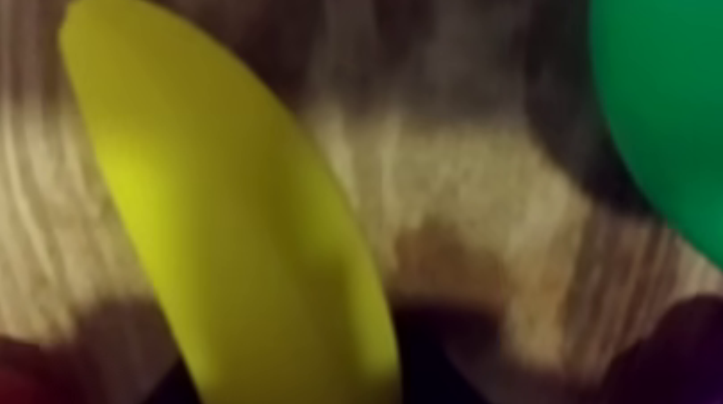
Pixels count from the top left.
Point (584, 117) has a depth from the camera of 0.125 metres.
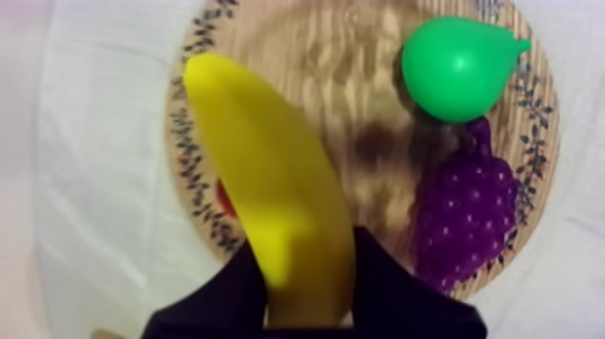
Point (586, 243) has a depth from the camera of 0.233 metres.
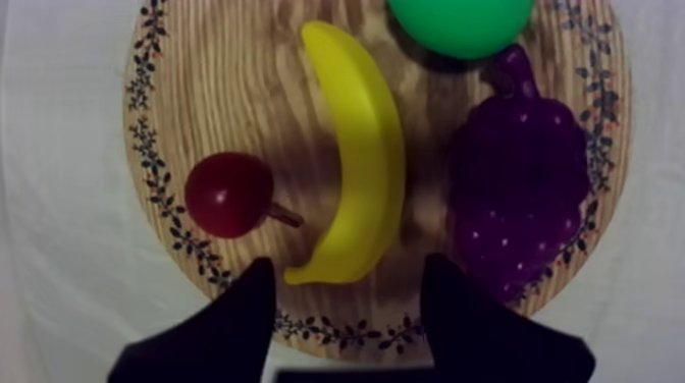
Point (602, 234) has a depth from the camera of 0.199 metres.
